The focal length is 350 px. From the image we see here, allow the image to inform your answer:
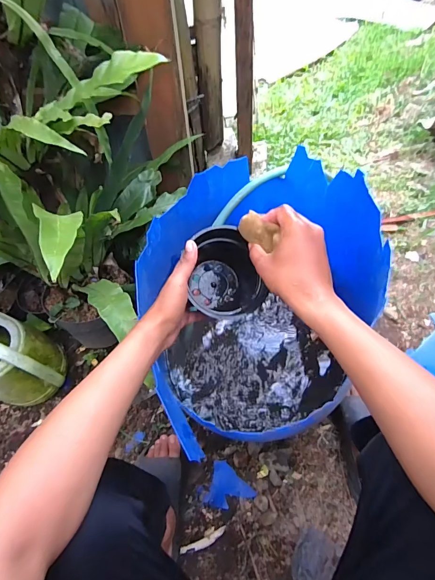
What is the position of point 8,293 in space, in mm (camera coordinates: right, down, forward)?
(-624, 13, 1022)

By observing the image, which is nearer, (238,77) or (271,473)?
(271,473)

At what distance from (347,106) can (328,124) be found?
0.609 ft

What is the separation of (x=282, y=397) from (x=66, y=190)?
743 millimetres

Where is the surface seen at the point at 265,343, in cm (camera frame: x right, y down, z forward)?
(11.6, 13.1, 84.1)

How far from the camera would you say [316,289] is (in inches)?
14.50

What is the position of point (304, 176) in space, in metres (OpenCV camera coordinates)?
(0.188, -0.245, 0.772)

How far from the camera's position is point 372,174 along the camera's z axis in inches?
53.66

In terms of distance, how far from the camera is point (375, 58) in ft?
6.386

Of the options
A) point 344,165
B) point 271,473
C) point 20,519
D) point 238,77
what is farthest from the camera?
point 344,165

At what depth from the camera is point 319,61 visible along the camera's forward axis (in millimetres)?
2079

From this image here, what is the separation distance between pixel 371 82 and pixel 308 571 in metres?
2.059

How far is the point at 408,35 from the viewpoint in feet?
6.553

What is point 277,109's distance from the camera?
1.820 m

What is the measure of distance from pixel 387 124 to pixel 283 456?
1.485m

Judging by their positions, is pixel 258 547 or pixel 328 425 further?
pixel 328 425

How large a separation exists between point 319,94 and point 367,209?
1.578m

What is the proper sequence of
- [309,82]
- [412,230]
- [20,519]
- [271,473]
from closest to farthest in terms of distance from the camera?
[20,519] < [271,473] < [412,230] < [309,82]

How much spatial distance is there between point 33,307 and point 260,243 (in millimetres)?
797

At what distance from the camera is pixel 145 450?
0.812 m

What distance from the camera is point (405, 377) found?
1.052 ft

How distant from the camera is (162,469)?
2.464ft

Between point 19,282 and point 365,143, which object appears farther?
point 365,143
